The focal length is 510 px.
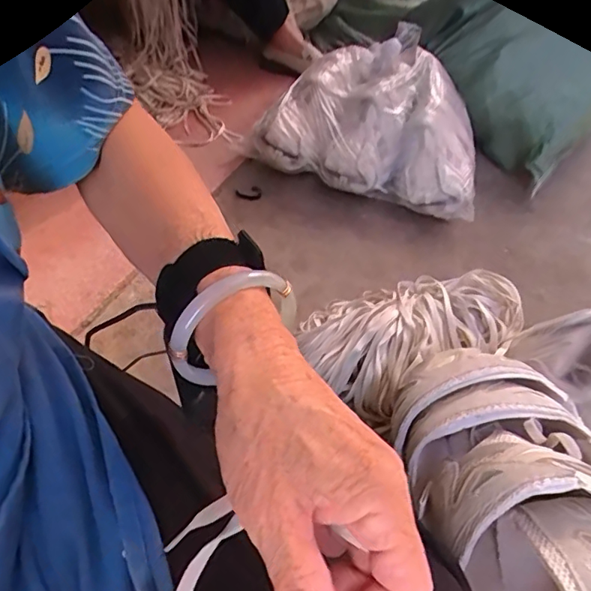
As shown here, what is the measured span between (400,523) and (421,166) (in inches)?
38.91

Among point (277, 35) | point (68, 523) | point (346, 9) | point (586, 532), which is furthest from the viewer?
point (346, 9)

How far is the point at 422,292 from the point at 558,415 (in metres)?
0.272

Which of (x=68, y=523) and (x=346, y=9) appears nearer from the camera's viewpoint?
(x=68, y=523)

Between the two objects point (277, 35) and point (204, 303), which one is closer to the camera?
point (204, 303)

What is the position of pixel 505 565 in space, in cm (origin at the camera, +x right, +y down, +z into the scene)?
(17.3, 22.3, 42.2)

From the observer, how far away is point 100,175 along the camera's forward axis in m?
0.296

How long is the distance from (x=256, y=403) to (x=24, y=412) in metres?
0.178

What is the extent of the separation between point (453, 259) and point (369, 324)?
445 millimetres

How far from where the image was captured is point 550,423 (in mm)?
411

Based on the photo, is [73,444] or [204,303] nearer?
[204,303]

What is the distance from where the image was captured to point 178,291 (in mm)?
249

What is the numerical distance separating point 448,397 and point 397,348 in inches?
5.57

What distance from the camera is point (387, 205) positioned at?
3.666 feet

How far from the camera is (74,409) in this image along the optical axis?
315 mm

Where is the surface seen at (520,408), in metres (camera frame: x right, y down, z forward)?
(0.181, 0.091, 0.412)

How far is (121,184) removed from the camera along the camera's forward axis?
0.283m

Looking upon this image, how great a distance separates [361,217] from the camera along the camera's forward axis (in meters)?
1.074

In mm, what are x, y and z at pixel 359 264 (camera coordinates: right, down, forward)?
(127, -62, 1015)

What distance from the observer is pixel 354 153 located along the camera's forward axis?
3.549ft

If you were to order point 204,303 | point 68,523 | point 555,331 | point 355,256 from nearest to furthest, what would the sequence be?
point 204,303 → point 68,523 → point 555,331 → point 355,256

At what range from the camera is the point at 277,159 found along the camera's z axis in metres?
1.160

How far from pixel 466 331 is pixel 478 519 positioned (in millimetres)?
274
